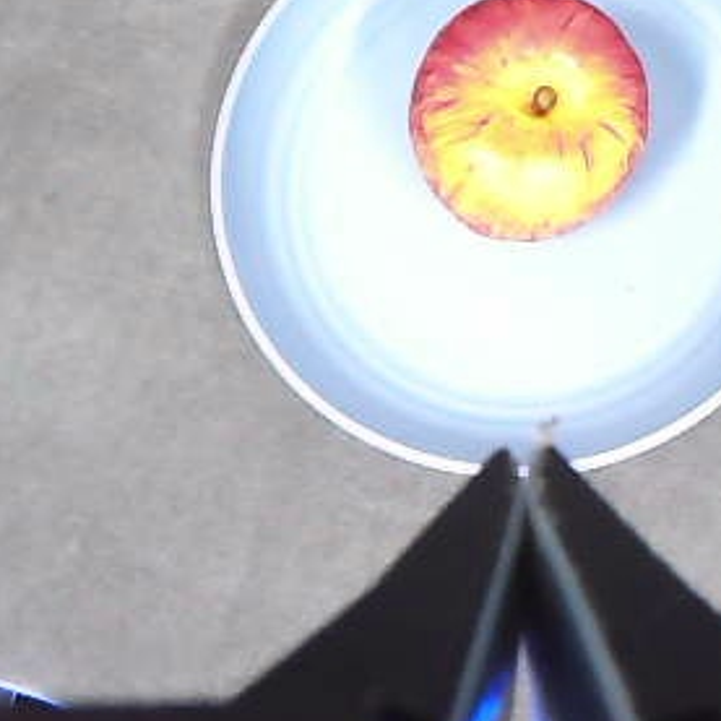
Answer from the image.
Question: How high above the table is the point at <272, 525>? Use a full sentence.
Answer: Relative to the table, the height of the point at <272, 525> is 0.0 cm.

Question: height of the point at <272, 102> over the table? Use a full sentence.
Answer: Measured up from the table, the point at <272, 102> is at 1.7 cm.

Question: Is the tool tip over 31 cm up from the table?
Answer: no

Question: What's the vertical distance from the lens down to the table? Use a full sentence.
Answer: The camera is 38.1 cm above the table.

